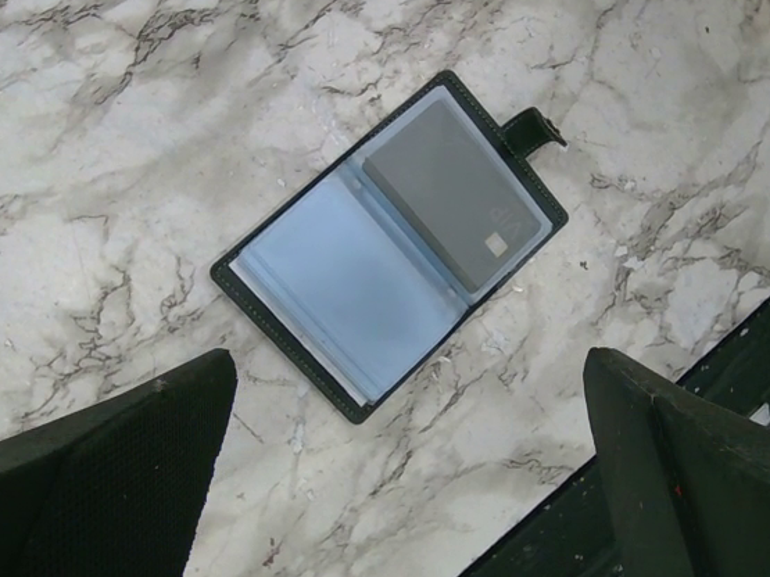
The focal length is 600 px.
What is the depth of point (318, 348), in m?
0.287
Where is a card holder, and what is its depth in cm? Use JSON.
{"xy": [365, 271], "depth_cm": 29.0}
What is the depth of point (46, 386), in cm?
26.5
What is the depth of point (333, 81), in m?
0.296
